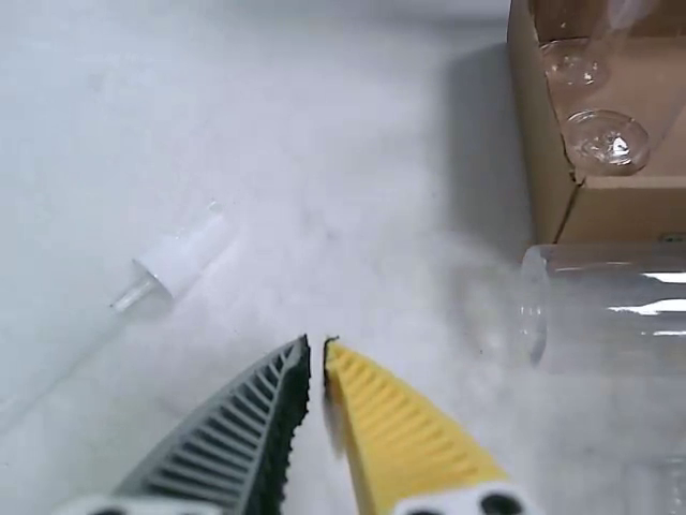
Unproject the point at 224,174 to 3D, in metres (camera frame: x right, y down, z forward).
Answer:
(-0.064, -0.045, 0.259)

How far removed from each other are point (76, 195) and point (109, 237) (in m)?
0.041

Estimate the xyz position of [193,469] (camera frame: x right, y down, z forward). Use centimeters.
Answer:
(-2.7, 3.7, 8.6)

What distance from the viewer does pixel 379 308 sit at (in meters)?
0.203

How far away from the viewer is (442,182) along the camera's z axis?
239 mm

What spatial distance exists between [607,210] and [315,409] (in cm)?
12.3

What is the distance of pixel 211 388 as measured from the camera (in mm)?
190

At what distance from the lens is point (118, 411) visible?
0.619ft

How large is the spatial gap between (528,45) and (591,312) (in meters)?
0.132

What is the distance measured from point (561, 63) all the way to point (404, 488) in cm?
26.6

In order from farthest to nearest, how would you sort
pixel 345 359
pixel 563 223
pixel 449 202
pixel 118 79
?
pixel 118 79
pixel 449 202
pixel 563 223
pixel 345 359

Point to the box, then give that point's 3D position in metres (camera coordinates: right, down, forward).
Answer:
[549,161], at (0.082, -0.039, 0.194)

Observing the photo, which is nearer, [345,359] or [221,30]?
[345,359]

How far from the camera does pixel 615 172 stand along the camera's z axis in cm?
22.5

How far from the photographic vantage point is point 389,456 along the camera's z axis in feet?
0.301

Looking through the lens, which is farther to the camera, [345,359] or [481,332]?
[481,332]

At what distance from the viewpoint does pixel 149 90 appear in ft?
1.016

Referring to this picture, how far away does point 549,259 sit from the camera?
201 millimetres

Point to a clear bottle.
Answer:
(613, 307)
